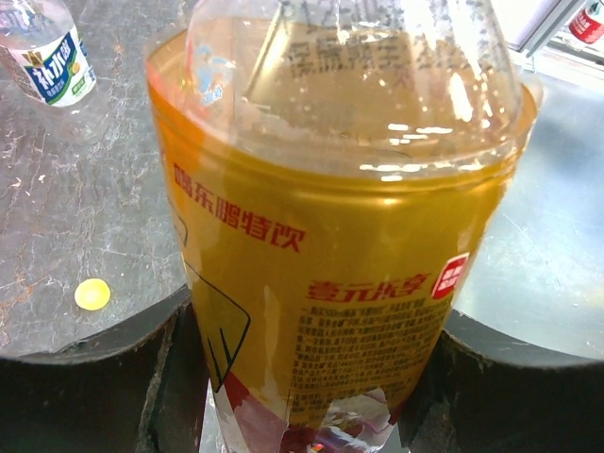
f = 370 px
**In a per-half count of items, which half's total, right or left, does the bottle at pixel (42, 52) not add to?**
right

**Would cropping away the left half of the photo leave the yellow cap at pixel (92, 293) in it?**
no

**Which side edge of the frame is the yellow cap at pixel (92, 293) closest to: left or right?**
left

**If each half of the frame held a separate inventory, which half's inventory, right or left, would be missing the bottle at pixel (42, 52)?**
right

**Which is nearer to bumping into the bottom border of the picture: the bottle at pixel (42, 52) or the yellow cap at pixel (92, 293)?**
the yellow cap

